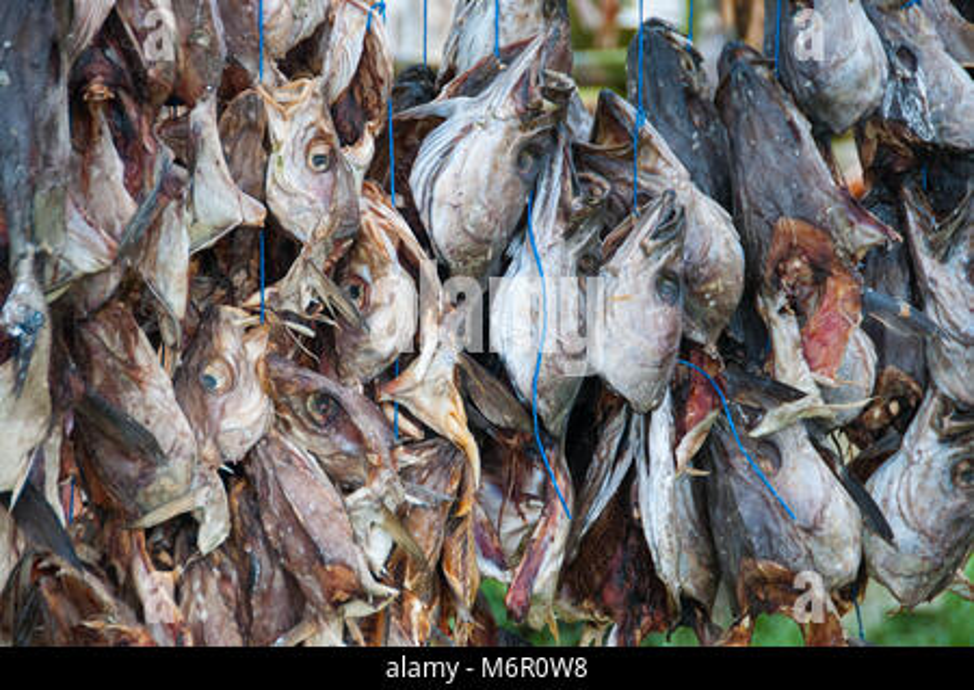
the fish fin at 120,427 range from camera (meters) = 1.7
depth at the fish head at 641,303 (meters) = 1.9
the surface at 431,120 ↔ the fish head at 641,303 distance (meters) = 0.3
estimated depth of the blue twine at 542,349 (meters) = 1.9
